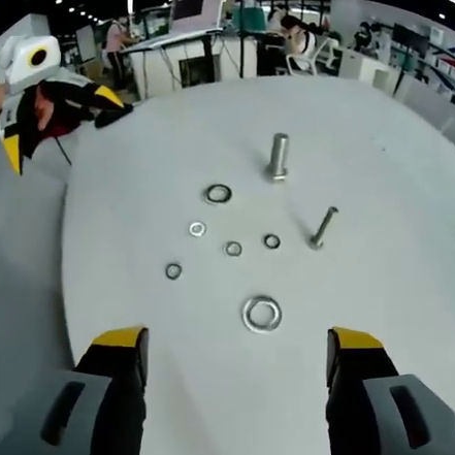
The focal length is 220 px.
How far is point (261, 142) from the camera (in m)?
0.334
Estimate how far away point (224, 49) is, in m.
1.514
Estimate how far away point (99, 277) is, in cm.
21.3
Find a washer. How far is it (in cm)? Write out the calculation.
Position in the image: (264, 300)
Endpoints: (242, 314), (281, 314)
Span in the image = 281 − 242 = 39 px
Actual span ≈ 3.5 cm
Distance from the camera = focal length × actual span / span in the image = 220 × 3.5 / 39 = 19.7 cm
